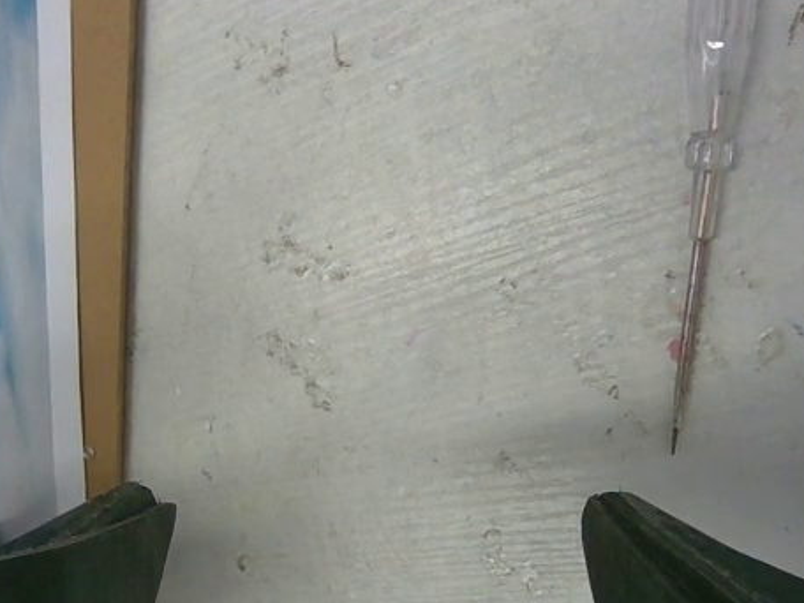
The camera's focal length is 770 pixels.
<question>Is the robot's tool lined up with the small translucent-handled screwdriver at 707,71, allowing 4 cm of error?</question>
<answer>no</answer>
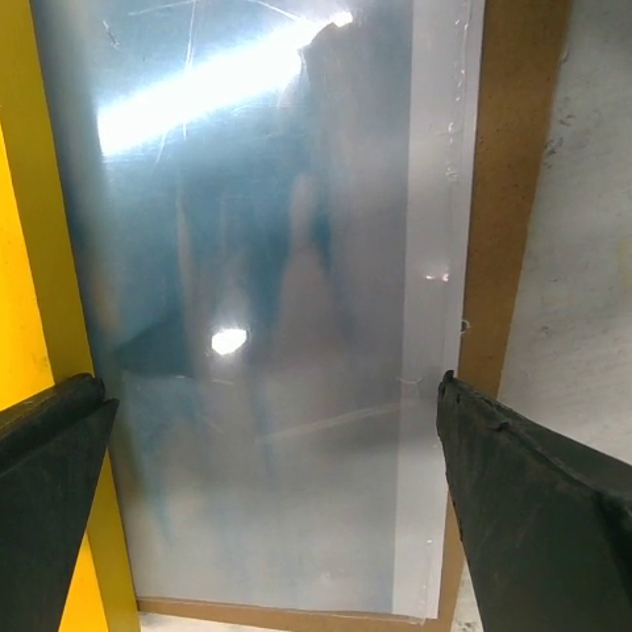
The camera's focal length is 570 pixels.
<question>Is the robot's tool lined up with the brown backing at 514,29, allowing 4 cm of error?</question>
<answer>no</answer>
